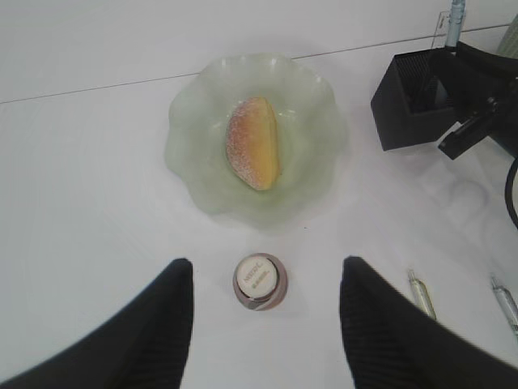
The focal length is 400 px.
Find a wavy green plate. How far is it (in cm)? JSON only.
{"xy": [195, 121], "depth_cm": 50.8}
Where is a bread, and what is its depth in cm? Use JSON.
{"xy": [253, 143], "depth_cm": 46.2}
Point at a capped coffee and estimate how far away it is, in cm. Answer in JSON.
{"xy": [261, 281], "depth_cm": 31.7}
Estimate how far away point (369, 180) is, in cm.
51.1
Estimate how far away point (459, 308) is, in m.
0.461
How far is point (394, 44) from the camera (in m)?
0.567
